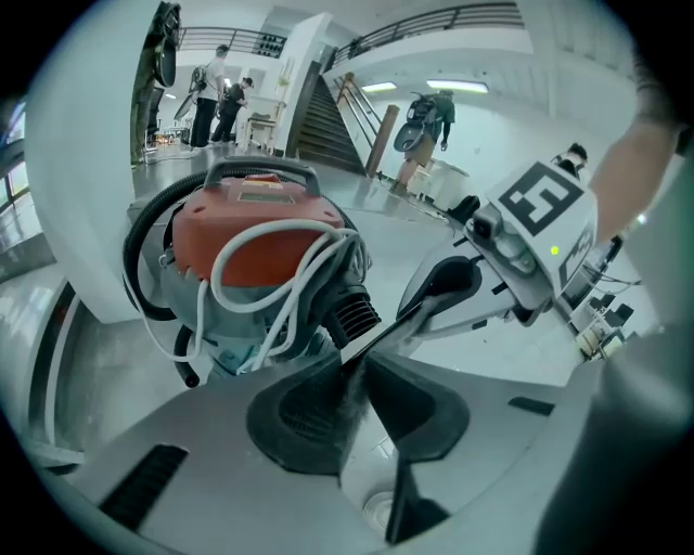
Find the real distance, not the image one, between the spot at pixel (329, 145) and the staircase at (323, 128).
1: 46 cm
2: 23 cm

1

Check whether the distance from the camera to the spot at pixel (307, 248) exceeds 9 cm.
1: No
2: Yes

2

Let me know the depth of the staircase at (323, 128).
1: 469 cm
2: 226 cm
3: 974 cm

2

